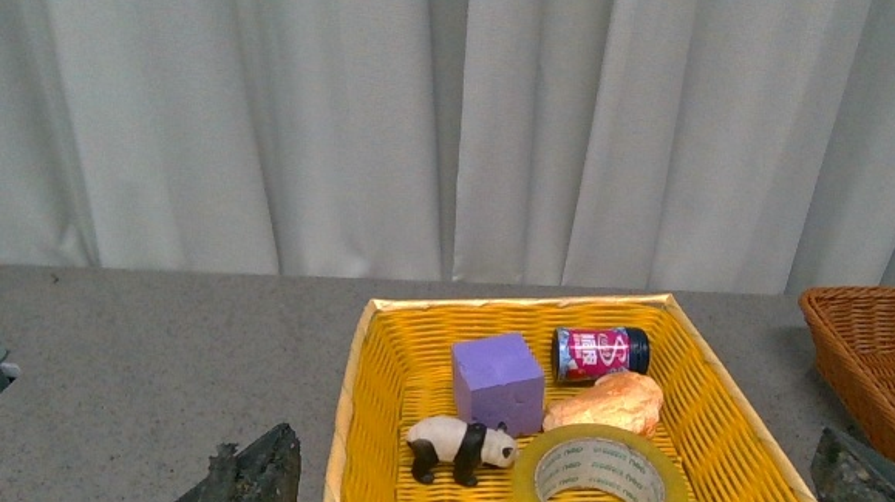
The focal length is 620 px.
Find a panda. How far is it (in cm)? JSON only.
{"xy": [438, 439], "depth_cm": 43.0}
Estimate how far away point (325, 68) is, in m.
0.58
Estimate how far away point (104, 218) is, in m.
0.66
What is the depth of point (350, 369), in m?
0.45
